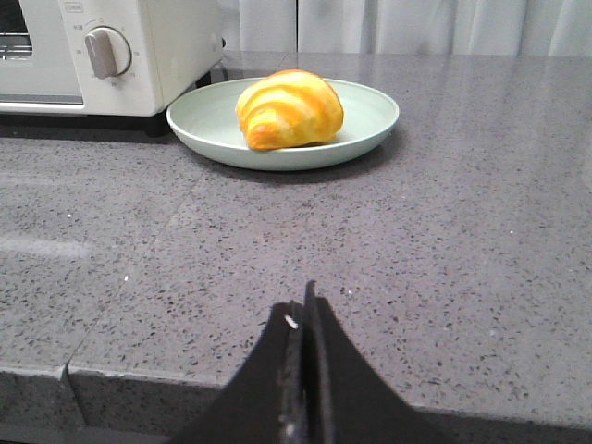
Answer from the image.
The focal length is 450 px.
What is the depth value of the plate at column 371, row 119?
40.8 centimeters
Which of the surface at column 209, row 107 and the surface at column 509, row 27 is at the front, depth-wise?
the surface at column 209, row 107
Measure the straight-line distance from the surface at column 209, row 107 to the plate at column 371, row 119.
15.1 centimeters
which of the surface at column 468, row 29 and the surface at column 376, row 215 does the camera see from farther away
the surface at column 468, row 29
